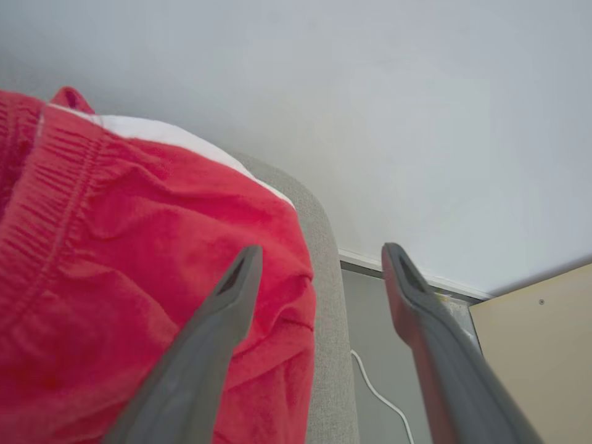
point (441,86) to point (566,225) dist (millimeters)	418
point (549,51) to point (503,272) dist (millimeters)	501
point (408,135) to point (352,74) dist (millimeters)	114
